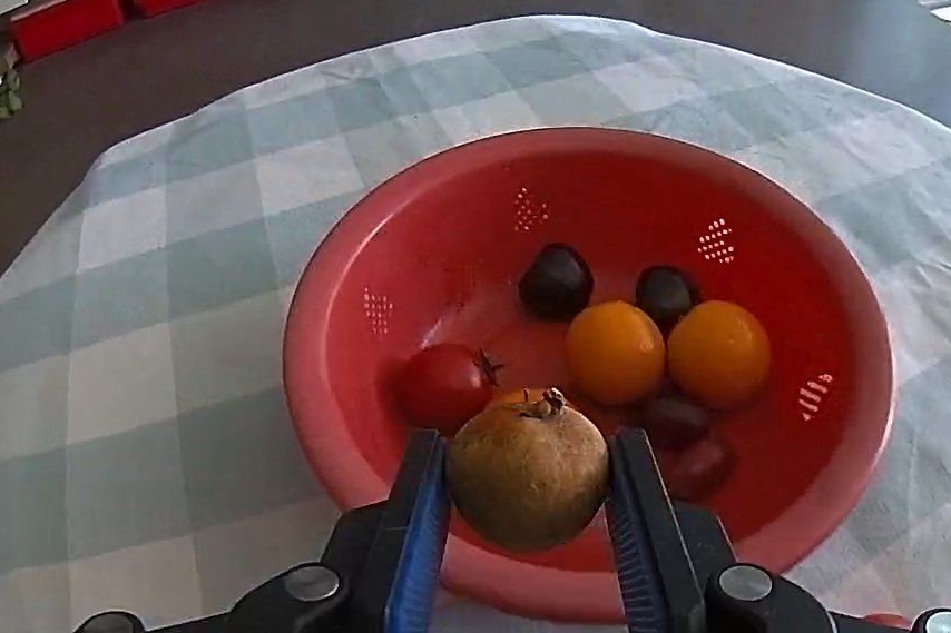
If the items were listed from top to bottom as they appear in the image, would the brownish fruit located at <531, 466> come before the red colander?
no
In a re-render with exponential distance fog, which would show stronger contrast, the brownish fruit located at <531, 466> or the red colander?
the brownish fruit
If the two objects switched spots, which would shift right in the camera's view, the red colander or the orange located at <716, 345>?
the red colander
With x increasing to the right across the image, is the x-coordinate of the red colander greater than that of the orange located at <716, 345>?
no
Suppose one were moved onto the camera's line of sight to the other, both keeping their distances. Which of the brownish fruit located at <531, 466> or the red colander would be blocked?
the red colander
